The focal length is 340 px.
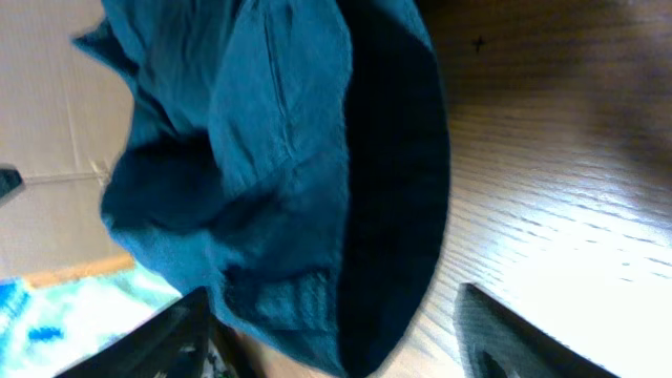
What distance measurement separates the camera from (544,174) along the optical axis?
131 mm

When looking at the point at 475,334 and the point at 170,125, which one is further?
the point at 170,125

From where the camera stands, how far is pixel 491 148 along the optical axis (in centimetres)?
14.8

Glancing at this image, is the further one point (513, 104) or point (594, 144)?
point (513, 104)

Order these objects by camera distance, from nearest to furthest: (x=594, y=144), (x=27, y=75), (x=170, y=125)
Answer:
(x=594, y=144) < (x=170, y=125) < (x=27, y=75)

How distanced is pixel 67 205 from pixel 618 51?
2.884 feet

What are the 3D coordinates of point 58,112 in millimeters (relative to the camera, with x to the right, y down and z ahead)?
(-536, -146, 658)

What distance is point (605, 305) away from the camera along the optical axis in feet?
0.391

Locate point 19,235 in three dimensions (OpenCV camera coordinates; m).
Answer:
(-0.626, 0.096, 0.674)

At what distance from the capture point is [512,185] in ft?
0.464

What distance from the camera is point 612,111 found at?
0.112 metres

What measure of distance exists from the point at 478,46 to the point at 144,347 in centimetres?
15.8

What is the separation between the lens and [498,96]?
0.468 feet

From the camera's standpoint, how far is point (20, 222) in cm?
67.0

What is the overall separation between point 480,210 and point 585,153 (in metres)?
0.047

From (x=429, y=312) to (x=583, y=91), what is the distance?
0.126 metres

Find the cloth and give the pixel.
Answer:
(316, 189)

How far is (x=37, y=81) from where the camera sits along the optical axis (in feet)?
2.073
